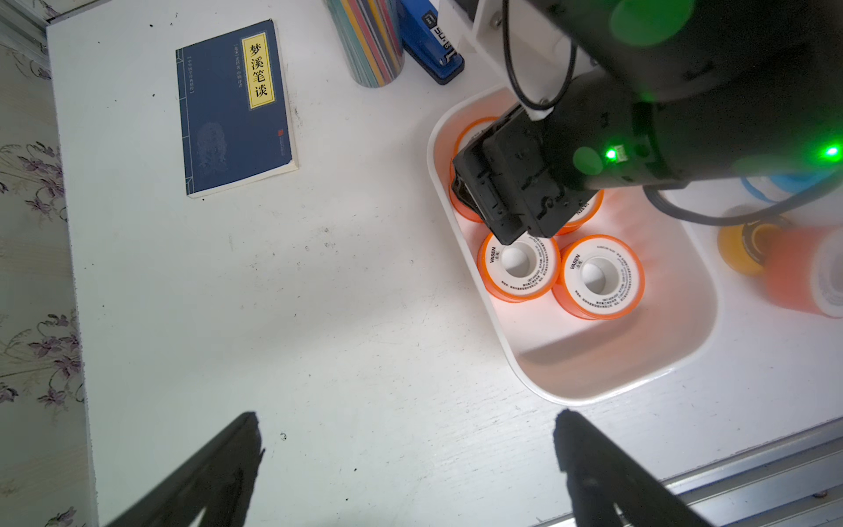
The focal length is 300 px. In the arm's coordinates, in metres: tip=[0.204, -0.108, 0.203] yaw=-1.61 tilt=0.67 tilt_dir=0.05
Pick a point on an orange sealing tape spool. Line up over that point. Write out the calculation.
Orange sealing tape spool: at (598, 290)
Going straight down, the gripper lands at: (432, 357)
Gap right in the picture ≈ 0.156 m
Gap up in the picture ≈ 0.059 m
Picture right, in the arm's axes = (cos(yaw), sin(yaw)) = (cos(-1.61), sin(-1.61)) = (-0.039, -0.999)
Picture up, in the arm's axes = (-sin(yaw), cos(yaw)) = (0.999, -0.039)
Move = gap right × picture right + gap up × picture up = 0.156 × (-0.039, -0.999) + 0.059 × (0.999, -0.039) = (0.053, -0.158) m
Target = tip + move = (0.204, -0.108) + (0.053, -0.158) = (0.257, -0.266) m
Distance to move = √(0.053² + (-0.158)²) = 0.167 m
Already lined up (within 0.02 m)? 0.167 ≥ 0.02, so no
